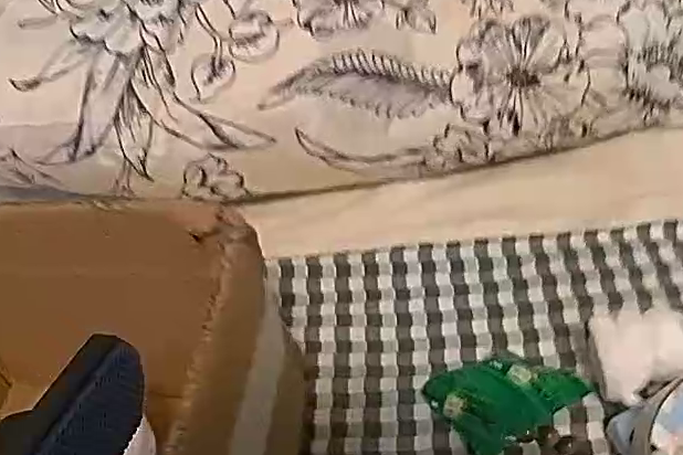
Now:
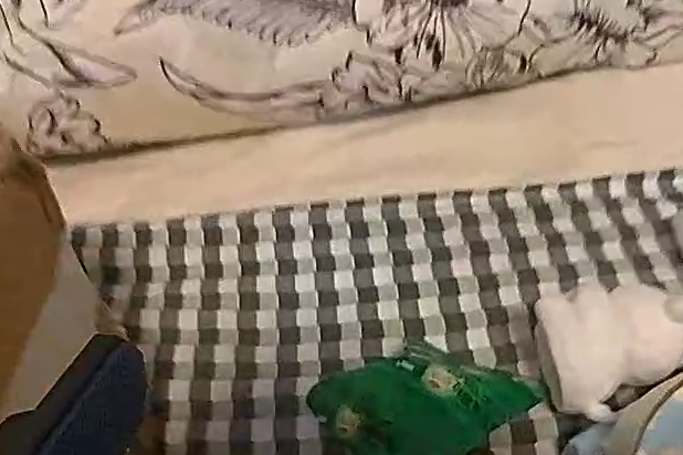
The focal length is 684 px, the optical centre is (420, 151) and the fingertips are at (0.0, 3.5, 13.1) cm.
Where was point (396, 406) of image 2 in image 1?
[488, 393]
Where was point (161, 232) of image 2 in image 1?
[302, 267]
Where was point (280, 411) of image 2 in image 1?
[401, 400]
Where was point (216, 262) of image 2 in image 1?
[346, 290]
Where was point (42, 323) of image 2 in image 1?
[258, 349]
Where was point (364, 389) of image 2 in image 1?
[464, 382]
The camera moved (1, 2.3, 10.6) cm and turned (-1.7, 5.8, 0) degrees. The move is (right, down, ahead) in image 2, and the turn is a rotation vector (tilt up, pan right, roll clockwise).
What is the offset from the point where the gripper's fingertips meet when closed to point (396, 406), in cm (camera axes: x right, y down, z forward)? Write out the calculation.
Same point in image 1: (488, 393)
Lens distortion: too large to triangulate
Depth by eye ≈ 23.2 cm
Right of the camera ≈ -0.9 cm
Down from the camera ≈ 9.1 cm
From the fingertips = (right, down, depth) - fingertips = (-0.9, 9.1, 23.2) - (0.0, 3.5, 13.1) = (-0.9, 5.6, 10.1) cm
Between the fingers? no
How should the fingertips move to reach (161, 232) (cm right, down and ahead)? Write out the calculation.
Same point in image 1: (302, 267)
Lens distortion: too large to triangulate
Depth by eye ≈ 33.6 cm
Right of the camera ≈ -13.4 cm
Down from the camera ≈ 4.2 cm
From the fingertips = (right, down, depth) - fingertips = (-13.4, 4.2, 33.6) - (0.0, 3.5, 13.1) = (-13.4, 0.7, 20.5) cm
Between the fingers? no
